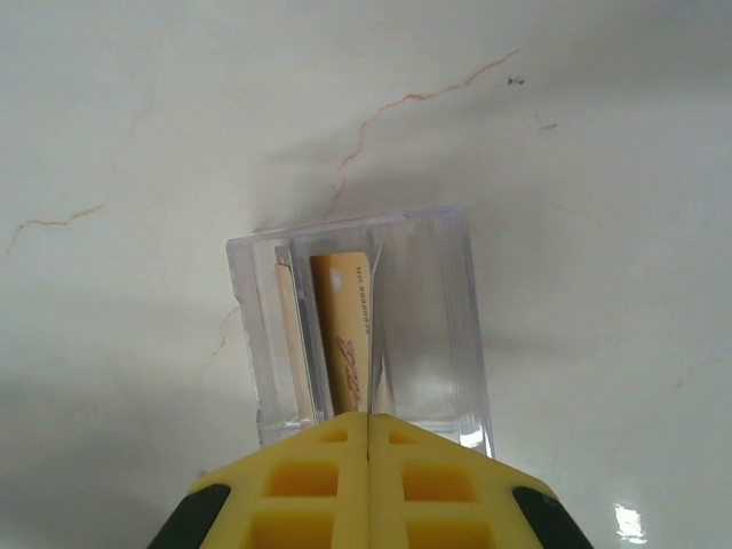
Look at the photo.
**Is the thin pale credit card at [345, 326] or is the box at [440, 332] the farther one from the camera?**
The box

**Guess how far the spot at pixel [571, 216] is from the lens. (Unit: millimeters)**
186mm

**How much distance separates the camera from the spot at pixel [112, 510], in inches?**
11.5in

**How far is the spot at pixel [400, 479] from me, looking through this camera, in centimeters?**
6.8cm

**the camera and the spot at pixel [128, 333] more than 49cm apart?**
Nope

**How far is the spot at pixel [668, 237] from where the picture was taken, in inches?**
6.9in

